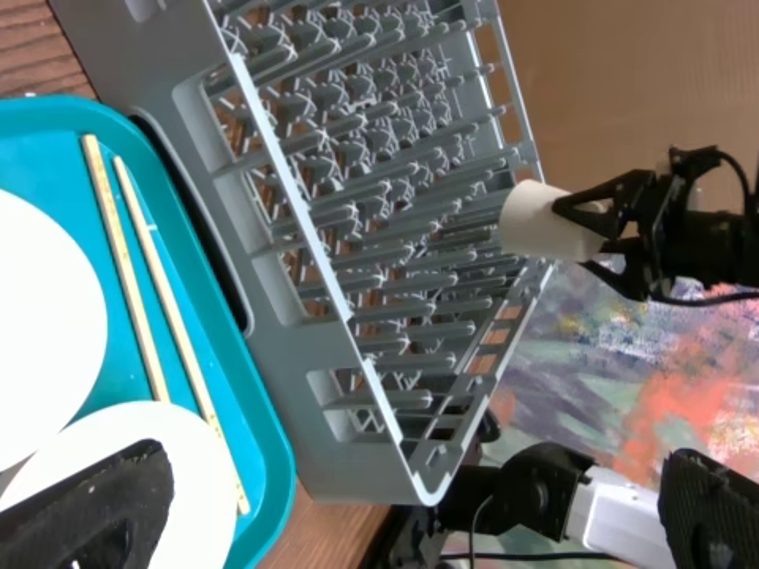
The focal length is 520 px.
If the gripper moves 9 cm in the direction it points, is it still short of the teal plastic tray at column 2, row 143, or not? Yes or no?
yes
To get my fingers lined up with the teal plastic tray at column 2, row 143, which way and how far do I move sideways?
It comes to 21.0 cm left.
